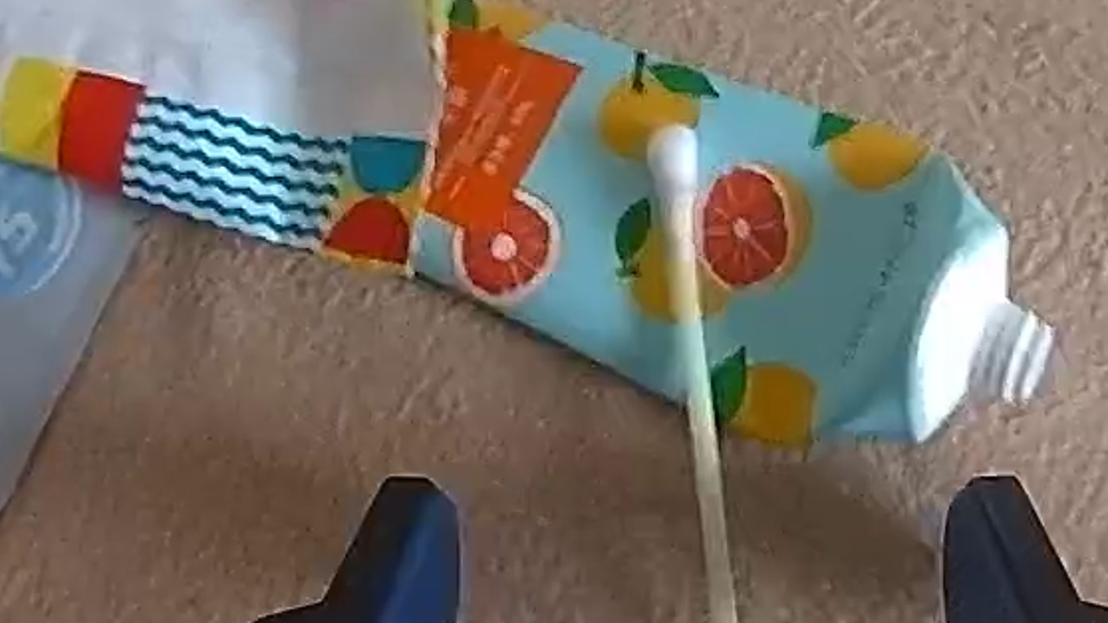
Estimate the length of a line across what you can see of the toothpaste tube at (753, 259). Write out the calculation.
True size ~ 7.4 cm
Endpoints: (433, 157), (1050, 354)
Apparent size = sqrt((1050 - 433)**2 + (354 - 157)**2) = 648 px
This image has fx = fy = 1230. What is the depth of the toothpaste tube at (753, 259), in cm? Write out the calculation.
Depth = focal length * true size / apparent size = 1230 * 7.4 / 648 = 14.0 cm
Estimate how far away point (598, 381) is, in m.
0.14
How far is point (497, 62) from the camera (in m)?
0.14
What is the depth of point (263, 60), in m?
0.14
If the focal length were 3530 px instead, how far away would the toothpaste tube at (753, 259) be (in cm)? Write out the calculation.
Depth = focal length * true size / apparent size = 3530 * 7.4 / 648 = 40.3 cm
